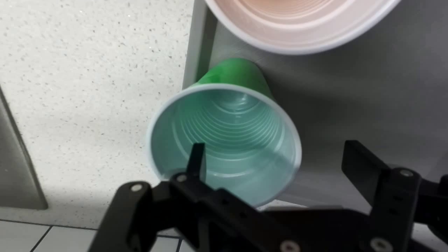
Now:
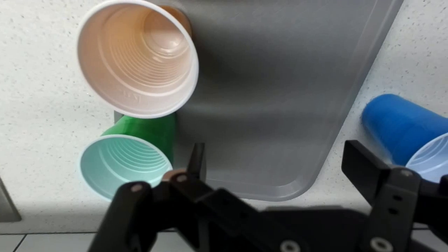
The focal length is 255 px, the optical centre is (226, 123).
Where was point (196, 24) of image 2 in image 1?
out of view
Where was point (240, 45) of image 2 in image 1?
out of view
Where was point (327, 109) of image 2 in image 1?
out of view
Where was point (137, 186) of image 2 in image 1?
on the gripper
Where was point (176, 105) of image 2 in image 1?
[354, 28]
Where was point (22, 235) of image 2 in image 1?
[47, 226]
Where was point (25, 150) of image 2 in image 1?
[61, 121]
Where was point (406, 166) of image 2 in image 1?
out of view
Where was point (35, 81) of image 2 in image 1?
[84, 24]
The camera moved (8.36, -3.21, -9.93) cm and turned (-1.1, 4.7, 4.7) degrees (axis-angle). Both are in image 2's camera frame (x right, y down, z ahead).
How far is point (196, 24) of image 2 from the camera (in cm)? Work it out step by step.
Same point in image 1: out of view, so can't triangulate
Depth ≈ 29.3 cm
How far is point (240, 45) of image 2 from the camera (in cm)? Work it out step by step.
Same point in image 1: out of view, so can't triangulate
Depth ≈ 30.6 cm
